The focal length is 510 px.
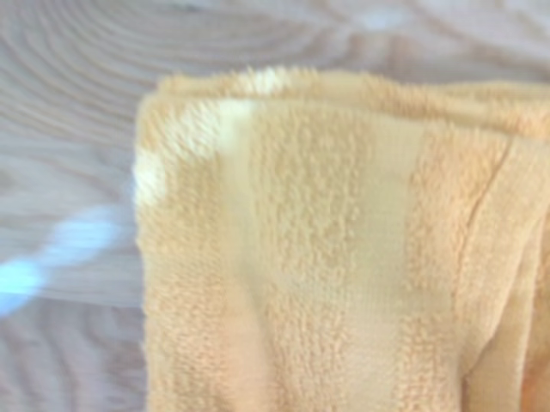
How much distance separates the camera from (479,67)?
0.574ft

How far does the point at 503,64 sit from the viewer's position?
175 millimetres
